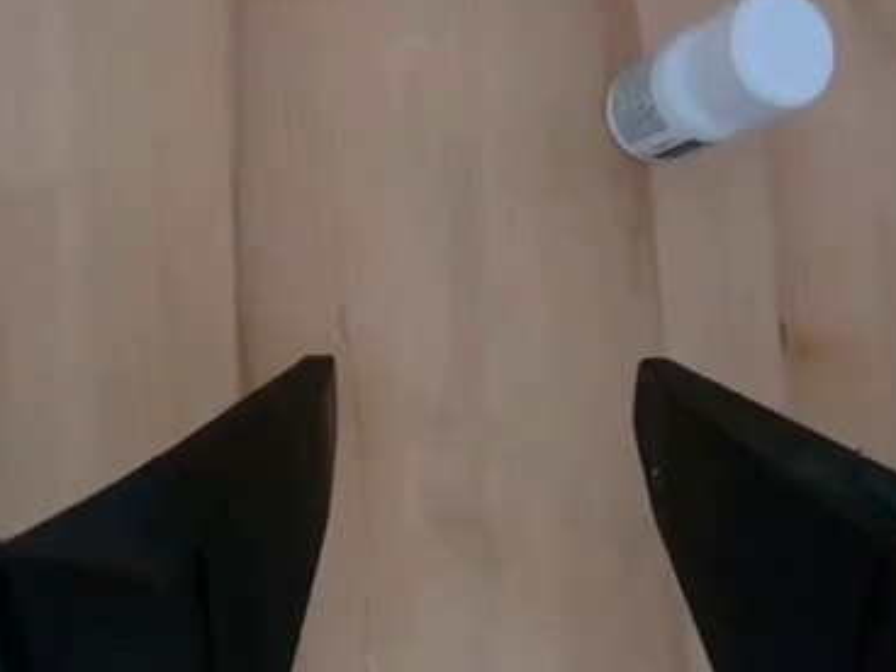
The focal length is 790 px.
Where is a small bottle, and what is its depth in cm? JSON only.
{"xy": [741, 71], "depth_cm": 20.6}
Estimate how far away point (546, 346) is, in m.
0.253
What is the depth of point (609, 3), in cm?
27.2
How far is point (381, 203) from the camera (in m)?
0.244
